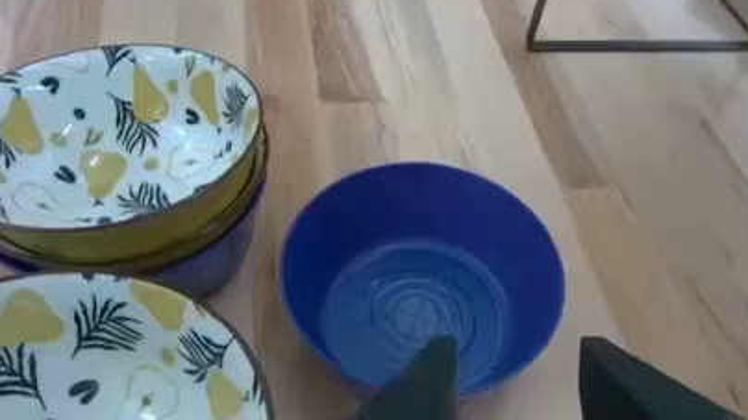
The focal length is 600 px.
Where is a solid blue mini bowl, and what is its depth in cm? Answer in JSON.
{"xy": [419, 252], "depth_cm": 30.9}
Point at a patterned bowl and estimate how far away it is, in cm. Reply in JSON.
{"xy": [91, 158], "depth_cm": 28.3}
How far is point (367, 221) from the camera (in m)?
0.29
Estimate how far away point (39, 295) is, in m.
0.19
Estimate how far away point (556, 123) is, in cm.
39.8
